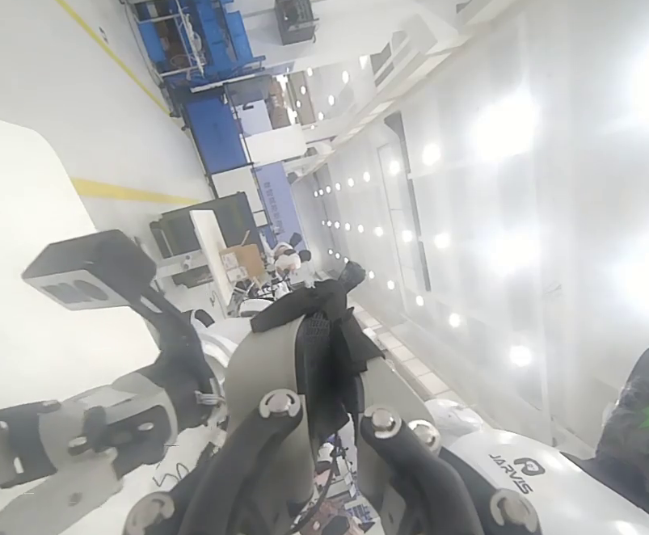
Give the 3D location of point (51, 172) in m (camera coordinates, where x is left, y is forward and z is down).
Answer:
(0.477, 0.696, -0.154)

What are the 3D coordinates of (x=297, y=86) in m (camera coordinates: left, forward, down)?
(0.448, 7.042, -3.052)

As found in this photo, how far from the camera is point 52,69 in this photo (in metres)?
2.488

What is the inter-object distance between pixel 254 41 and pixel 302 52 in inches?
26.56

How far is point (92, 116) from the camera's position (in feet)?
9.302

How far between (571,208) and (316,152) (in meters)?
4.470

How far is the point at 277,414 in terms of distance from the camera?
0.090 m

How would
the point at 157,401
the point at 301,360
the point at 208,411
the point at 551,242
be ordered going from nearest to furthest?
1. the point at 301,360
2. the point at 157,401
3. the point at 208,411
4. the point at 551,242

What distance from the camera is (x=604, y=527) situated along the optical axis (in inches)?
13.56

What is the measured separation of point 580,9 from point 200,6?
4.328 metres

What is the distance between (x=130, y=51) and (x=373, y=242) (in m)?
4.634

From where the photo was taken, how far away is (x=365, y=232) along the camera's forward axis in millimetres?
7389

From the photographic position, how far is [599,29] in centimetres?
368.5

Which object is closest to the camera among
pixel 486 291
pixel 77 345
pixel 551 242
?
pixel 77 345

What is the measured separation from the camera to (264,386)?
10.8cm

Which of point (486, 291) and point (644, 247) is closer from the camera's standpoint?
point (644, 247)

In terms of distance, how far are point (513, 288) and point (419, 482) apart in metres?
5.602

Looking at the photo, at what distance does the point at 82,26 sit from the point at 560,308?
550.0 centimetres

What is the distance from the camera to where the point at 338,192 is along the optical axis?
7292mm

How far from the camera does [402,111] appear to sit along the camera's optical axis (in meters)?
6.847

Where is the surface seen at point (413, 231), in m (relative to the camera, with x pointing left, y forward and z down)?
(-1.701, 6.917, -0.590)

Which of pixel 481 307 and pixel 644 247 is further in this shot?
pixel 481 307

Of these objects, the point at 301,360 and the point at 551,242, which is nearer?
the point at 301,360
